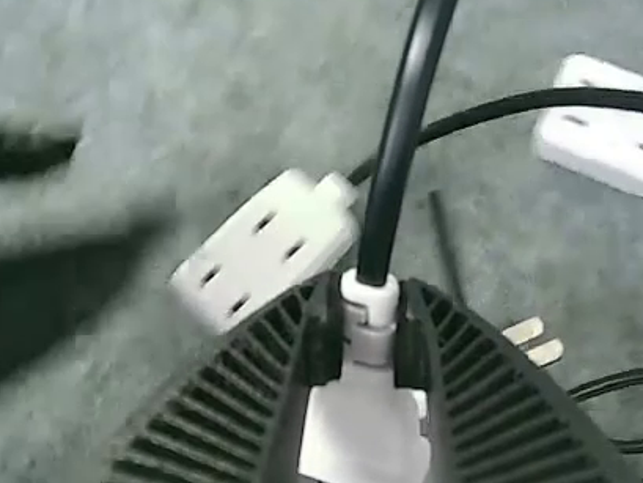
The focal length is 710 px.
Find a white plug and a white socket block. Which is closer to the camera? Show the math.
White plug: at (359, 438), depth ≈ 13.7 cm
White socket block: at (269, 249), depth ≈ 19.7 cm
Comparison: 13.7 < 19.7
Answer: white plug
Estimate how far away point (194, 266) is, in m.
0.196
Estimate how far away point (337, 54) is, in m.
0.232
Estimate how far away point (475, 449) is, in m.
0.087
